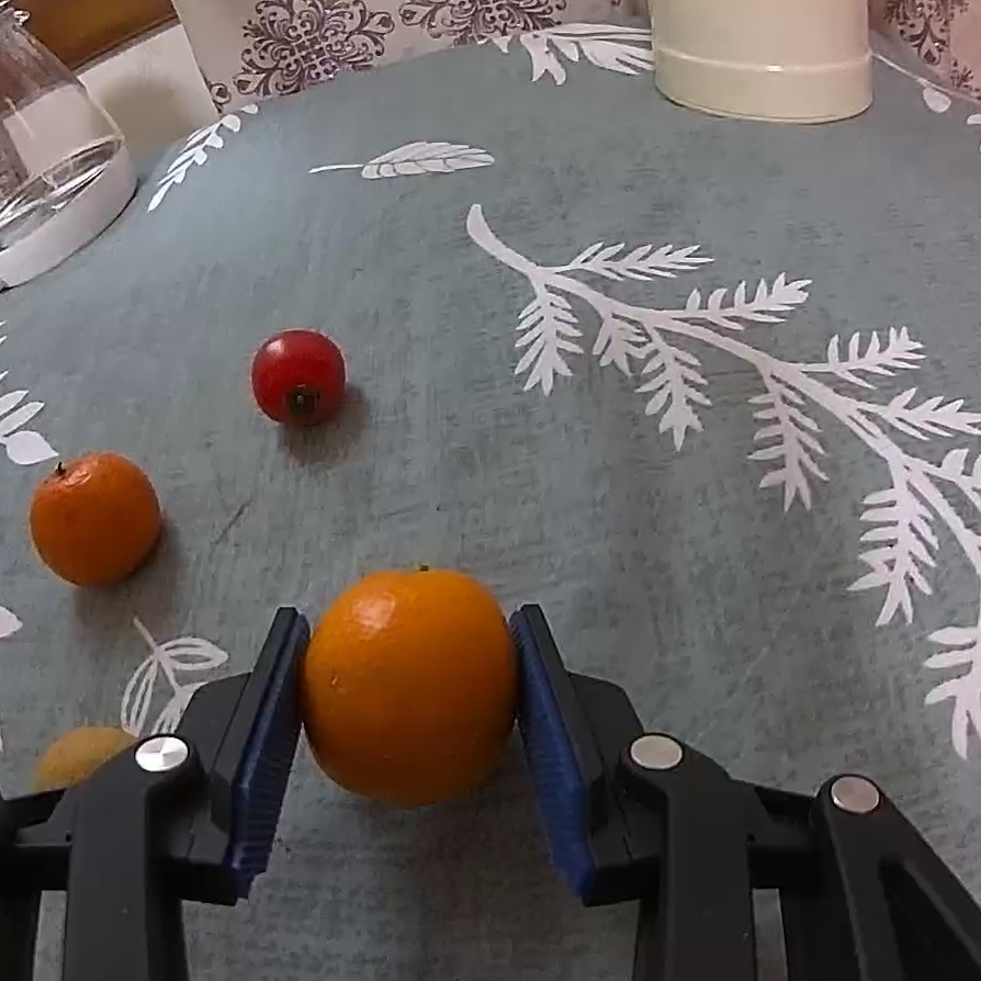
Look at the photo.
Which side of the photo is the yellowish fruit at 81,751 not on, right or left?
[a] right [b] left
[a] right
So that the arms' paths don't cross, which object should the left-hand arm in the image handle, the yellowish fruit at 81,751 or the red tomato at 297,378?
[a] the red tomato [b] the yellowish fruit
[b] the yellowish fruit
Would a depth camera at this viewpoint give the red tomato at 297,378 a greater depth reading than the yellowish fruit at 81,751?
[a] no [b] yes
[b] yes
